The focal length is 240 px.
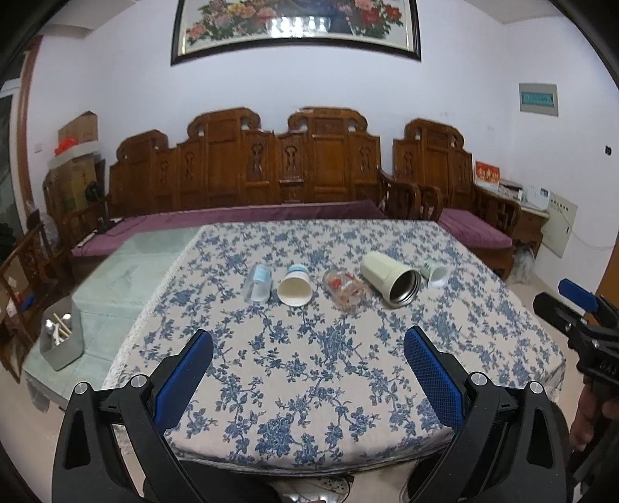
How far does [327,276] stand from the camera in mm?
508

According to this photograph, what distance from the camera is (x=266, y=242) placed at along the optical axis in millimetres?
754

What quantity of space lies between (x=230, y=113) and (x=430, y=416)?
1.75 m

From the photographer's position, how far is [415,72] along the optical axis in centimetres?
117.7

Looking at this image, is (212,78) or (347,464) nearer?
(347,464)

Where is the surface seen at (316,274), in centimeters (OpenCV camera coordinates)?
(1.8, 2.8, 59.9)

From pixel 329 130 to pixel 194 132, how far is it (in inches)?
36.65

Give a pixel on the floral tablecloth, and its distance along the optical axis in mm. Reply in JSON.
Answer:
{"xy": [310, 387], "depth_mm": 327}

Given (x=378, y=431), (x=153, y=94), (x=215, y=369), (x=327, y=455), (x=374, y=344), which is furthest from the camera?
(x=153, y=94)

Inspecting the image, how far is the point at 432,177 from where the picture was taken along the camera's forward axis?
1.49m

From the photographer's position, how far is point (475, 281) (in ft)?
1.82

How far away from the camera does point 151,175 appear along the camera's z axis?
1405mm

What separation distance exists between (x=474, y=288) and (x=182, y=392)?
0.68 meters

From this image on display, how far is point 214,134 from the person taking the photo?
4.427ft

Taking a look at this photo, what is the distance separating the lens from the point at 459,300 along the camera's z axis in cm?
49.5

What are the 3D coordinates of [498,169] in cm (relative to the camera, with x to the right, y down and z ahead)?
(159.1, -78.8, 140.5)

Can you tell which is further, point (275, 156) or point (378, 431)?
point (275, 156)

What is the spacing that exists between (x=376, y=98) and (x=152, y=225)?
1.70 m
